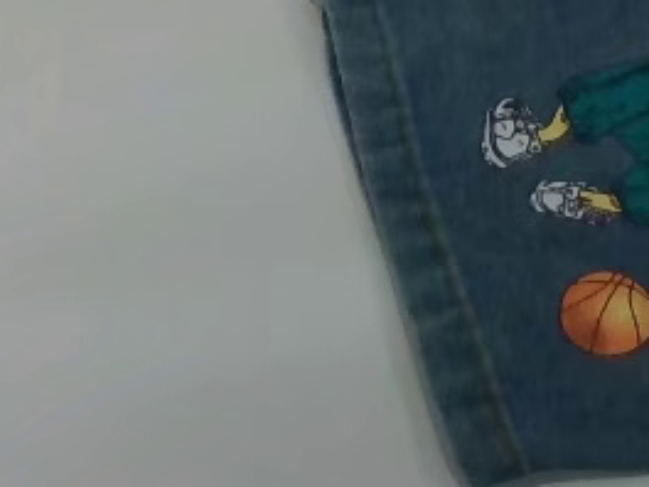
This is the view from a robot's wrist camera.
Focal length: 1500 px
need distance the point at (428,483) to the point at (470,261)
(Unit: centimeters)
It comes to 7.1 cm.
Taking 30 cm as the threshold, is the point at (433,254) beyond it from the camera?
yep
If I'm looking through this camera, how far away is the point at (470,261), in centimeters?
The camera is 43.6 cm from the point at (470,261).
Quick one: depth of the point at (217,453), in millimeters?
Around 407 mm.
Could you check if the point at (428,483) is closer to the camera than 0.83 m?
yep
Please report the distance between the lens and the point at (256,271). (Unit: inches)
The depth is 17.3 in.
